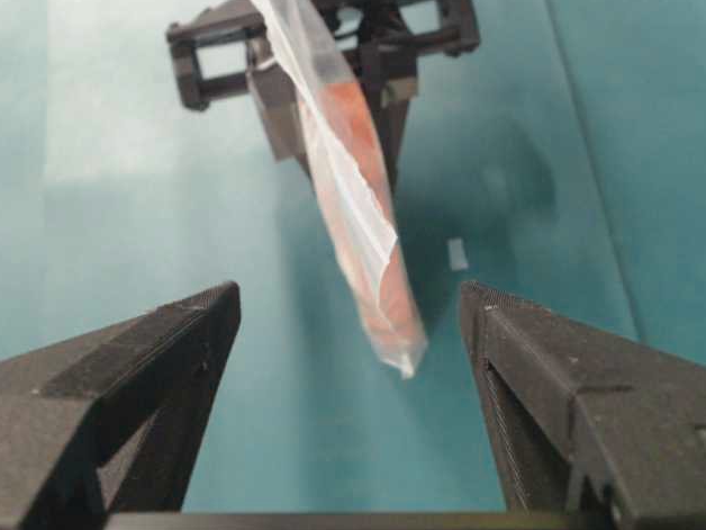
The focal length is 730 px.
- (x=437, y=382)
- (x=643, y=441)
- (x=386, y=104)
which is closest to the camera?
(x=643, y=441)

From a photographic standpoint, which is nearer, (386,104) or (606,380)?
(606,380)

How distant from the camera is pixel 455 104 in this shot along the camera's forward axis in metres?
0.445

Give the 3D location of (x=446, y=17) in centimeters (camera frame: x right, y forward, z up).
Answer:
(4.6, 36.3, 12.2)

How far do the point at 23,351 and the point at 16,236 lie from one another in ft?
0.246

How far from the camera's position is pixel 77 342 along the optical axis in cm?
11.2

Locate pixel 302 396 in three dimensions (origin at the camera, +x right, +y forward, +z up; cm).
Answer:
(-2.7, 39.3, -7.1)

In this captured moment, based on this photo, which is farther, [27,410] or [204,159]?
[204,159]

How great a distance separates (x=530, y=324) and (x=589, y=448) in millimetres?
36

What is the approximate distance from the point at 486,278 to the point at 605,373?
0.313m

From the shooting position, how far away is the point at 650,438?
7.8 centimetres

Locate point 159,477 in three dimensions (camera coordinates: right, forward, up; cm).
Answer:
(-3.2, 11.9, -3.5)

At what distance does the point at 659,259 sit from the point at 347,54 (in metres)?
0.200

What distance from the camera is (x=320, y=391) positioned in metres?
0.393

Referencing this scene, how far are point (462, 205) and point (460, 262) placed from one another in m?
0.036

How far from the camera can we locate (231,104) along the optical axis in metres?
0.466

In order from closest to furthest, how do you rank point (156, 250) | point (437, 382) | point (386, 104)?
point (386, 104), point (437, 382), point (156, 250)

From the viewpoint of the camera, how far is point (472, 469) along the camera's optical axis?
36.9 cm

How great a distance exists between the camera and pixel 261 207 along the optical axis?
0.437 meters

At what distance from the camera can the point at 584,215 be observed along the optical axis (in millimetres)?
409

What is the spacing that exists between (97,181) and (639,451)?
432 millimetres

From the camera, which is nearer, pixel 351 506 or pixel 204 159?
pixel 351 506

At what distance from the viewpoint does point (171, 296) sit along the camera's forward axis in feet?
1.389
